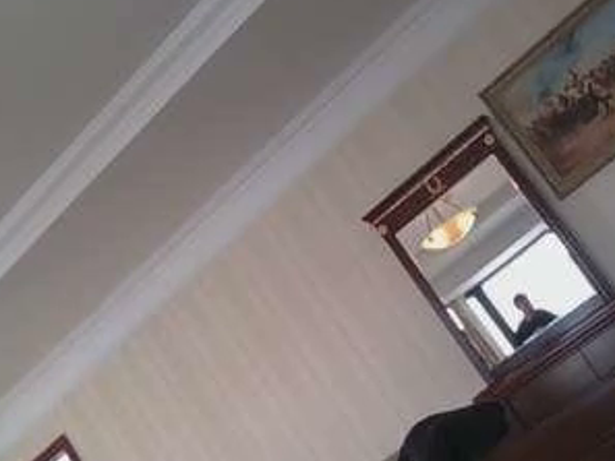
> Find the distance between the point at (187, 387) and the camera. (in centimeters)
I'd say 443.7 cm.
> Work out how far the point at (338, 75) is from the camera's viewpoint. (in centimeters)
385.5 cm or so.
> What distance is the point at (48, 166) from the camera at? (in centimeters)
Roughly 339.9 cm from the viewpoint.
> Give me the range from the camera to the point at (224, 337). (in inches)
Roughly 170.2 in.
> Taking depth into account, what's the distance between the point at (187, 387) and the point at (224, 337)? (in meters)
0.374 m
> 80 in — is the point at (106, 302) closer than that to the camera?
no
